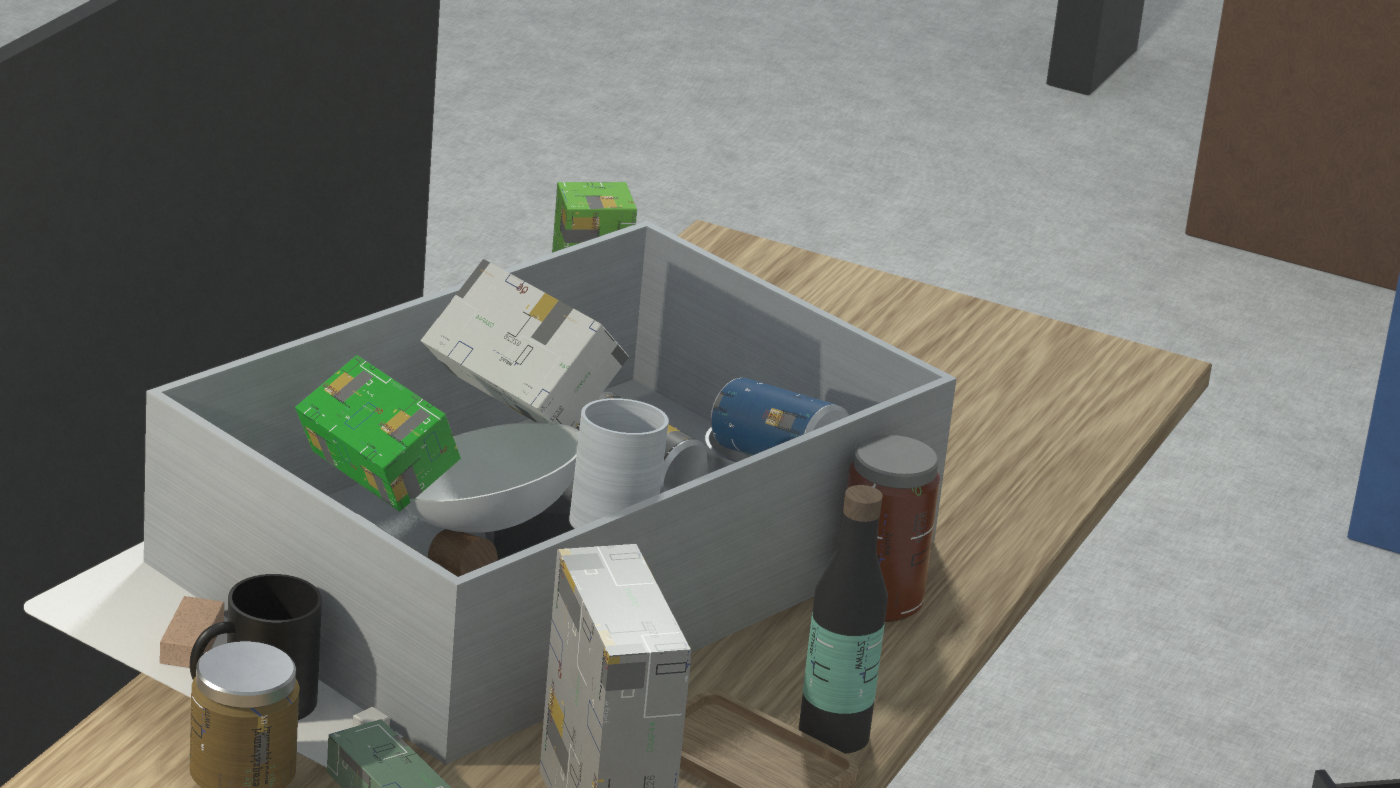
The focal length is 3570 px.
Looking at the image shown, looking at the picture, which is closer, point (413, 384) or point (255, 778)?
point (255, 778)

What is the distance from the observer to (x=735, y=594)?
308.9cm

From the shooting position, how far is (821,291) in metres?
3.731

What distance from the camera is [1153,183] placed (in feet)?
19.703

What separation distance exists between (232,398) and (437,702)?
1.302 feet

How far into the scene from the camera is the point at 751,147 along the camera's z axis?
5992 mm

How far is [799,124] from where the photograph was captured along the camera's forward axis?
6096 millimetres

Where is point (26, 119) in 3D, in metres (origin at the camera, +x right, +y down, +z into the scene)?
(-0.606, -0.247, 3.208)

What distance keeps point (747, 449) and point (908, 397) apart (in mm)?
157

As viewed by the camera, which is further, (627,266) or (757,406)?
(627,266)

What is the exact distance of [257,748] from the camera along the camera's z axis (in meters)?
2.796

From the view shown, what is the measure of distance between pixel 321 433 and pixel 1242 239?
300.1 centimetres

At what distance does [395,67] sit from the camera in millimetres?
3854

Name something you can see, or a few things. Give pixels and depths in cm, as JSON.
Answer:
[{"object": "jar", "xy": [244, 717], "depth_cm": 277.9}]

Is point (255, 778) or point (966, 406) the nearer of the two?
point (255, 778)

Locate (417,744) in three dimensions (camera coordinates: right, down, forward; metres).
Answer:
(-0.231, 0.286, 2.911)

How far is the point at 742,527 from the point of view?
10.033 feet

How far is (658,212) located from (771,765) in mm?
2868
